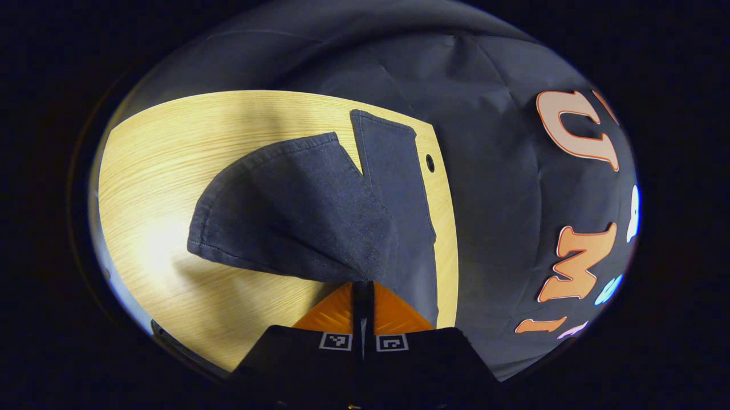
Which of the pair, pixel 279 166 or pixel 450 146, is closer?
pixel 279 166

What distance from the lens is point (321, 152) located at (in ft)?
0.666

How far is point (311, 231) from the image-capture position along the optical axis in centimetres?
18.3

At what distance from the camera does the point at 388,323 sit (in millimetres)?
81

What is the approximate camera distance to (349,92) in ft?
1.907

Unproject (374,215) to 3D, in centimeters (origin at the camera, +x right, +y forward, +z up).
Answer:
(1.5, 26.6, -1.1)

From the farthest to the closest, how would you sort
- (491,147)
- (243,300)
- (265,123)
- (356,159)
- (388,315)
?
(491,147)
(356,159)
(265,123)
(243,300)
(388,315)

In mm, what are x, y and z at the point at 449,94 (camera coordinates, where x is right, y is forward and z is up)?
(305, 485, 470)

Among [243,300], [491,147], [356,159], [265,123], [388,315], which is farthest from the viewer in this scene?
[491,147]

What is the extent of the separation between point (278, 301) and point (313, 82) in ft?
2.599

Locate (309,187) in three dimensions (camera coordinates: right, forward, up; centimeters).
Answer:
(-5.9, 18.7, 2.7)

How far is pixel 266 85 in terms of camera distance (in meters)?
0.436

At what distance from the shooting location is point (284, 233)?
0.529 feet

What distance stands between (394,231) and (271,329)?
26.6cm

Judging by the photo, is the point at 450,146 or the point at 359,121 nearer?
the point at 359,121

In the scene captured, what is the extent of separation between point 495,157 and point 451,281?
1.772 feet

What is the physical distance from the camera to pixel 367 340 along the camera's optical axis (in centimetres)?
6.4

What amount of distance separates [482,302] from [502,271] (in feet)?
0.703

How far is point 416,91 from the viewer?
53.6 centimetres

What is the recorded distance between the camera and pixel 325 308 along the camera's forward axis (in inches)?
3.79

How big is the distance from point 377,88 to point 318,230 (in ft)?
2.216

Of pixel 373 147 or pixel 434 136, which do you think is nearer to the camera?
pixel 373 147

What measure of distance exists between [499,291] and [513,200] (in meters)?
0.421
